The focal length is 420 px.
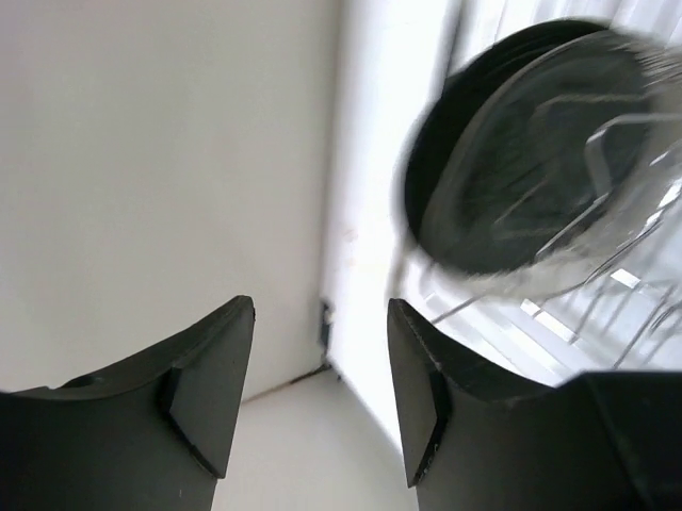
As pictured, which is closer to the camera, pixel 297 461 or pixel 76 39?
pixel 76 39

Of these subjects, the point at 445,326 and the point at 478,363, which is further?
the point at 445,326

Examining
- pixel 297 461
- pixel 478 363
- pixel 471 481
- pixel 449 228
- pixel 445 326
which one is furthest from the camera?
pixel 297 461

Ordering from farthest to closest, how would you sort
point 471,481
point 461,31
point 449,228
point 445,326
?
1. point 445,326
2. point 461,31
3. point 449,228
4. point 471,481

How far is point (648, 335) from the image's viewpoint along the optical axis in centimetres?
27.4

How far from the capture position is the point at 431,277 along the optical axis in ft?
1.461

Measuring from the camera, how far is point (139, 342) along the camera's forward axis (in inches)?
21.77

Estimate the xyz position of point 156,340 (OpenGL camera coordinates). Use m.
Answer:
(-0.240, -0.110, -0.565)

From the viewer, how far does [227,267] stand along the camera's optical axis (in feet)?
1.846

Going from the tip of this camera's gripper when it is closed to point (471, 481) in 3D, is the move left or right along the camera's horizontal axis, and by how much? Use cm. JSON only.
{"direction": "right", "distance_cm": 2.7}

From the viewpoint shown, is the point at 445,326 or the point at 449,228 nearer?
the point at 449,228

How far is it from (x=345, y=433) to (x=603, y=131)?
629 mm

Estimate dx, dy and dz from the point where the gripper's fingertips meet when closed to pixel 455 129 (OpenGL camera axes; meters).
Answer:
(0.061, 0.076, -0.041)

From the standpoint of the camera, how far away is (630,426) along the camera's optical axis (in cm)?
3.2

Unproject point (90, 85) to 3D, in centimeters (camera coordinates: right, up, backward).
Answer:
(-21.7, 15.5, -36.9)

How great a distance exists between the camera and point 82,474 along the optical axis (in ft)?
0.189

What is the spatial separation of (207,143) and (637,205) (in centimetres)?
39.3

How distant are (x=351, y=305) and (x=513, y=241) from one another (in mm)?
381

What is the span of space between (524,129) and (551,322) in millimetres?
196

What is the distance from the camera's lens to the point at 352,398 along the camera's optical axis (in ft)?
2.523

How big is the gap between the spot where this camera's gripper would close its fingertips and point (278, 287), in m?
0.492

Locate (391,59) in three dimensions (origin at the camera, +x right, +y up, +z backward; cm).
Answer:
(5.9, 20.1, -41.6)

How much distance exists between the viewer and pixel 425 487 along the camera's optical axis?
0.089 meters

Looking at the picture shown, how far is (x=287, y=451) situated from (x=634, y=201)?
1.990 ft

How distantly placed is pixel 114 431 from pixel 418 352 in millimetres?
62

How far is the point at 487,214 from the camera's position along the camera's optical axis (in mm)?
228

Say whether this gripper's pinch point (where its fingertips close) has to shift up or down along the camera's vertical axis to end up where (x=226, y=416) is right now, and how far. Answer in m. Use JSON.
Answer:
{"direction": "down", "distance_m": 0.028}
